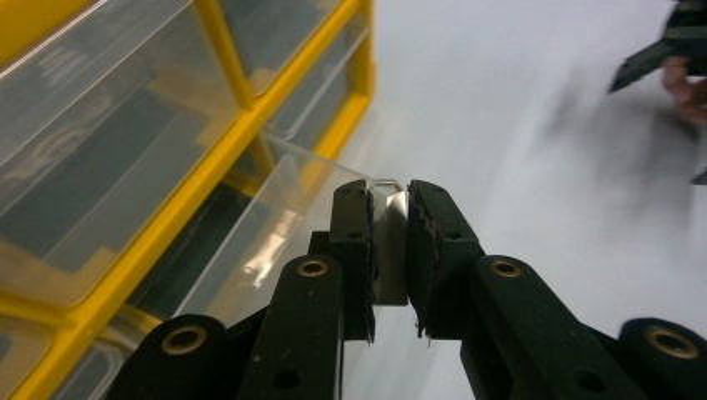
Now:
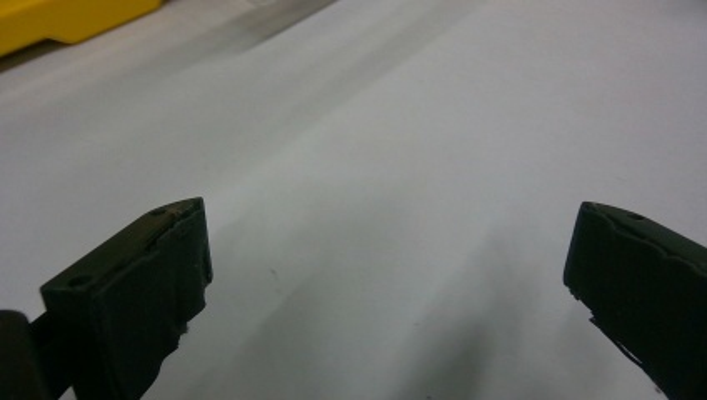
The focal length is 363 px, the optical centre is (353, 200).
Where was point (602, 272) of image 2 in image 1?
on the gripper
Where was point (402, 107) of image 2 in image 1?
out of view
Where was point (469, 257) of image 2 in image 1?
out of view
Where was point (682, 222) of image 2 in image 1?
out of view
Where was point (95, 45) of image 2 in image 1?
out of view
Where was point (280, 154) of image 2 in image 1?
out of view
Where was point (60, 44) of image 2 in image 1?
out of view
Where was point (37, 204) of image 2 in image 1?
out of view
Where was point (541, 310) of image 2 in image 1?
out of view
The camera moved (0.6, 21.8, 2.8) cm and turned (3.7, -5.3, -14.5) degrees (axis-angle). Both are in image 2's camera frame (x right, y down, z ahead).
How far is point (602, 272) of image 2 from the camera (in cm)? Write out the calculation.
Match in image 1: it moves with the camera, so can't triangulate
Depth by eye ≈ 7.8 cm
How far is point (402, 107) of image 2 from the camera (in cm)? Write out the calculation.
Match in image 1: out of view, so can't triangulate
Depth by eye ≈ 17.3 cm
